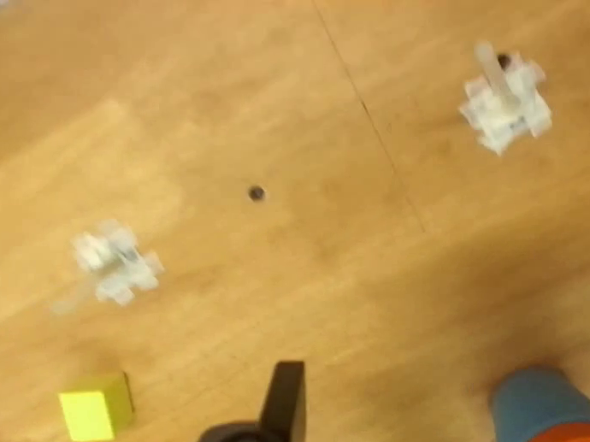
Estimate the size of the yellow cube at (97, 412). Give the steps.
Physical size ~ 4.0 cm
Opposite edges: (90, 378), (103, 439)
Apparent size = sqrt((103 - 90)**2 + (439 - 378)**2) = 62 px
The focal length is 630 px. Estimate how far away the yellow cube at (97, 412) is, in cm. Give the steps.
Depth = focal length * physical size / apparent size = 630 * 4.0 / 62 = 40.6 cm
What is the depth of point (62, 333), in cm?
40.8
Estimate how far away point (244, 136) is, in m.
0.363
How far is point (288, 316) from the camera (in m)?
0.406
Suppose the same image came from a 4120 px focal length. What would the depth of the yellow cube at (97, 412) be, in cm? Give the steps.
Depth = focal length * physical size / apparent size = 4120 * 4.0 / 62 = 265.8 cm
